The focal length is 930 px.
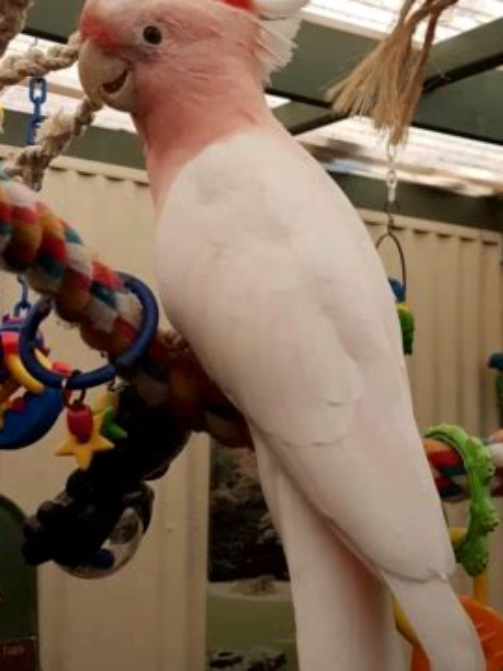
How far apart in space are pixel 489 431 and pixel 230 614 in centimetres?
80

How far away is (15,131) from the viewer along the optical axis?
1.85 metres

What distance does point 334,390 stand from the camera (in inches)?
18.3

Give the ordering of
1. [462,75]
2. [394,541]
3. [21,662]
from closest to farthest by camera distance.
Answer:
[394,541]
[462,75]
[21,662]

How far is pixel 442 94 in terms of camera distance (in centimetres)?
159

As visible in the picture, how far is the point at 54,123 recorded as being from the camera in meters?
0.80

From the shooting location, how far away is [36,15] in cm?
122

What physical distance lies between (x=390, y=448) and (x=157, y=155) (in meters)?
0.22

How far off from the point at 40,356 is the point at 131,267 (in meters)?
1.34

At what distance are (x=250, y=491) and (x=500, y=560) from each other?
30.5 inches

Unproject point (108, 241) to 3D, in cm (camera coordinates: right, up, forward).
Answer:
(-29, 19, 192)

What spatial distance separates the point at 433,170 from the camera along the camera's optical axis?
88.1 inches

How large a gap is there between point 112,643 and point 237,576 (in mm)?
301

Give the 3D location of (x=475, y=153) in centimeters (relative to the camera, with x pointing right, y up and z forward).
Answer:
(51, 41, 210)

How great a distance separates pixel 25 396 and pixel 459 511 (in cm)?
166

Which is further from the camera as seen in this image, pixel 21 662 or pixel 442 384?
pixel 442 384

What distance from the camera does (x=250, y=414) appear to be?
1.54ft

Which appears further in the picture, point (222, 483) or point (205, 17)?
point (222, 483)

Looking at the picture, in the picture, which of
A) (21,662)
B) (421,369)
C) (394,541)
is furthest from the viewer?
(421,369)

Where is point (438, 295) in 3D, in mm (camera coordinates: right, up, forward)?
(460, 99, 2291)

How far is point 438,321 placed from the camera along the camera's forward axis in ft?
7.51

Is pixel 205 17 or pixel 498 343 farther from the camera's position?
pixel 498 343

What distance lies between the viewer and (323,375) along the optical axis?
463mm
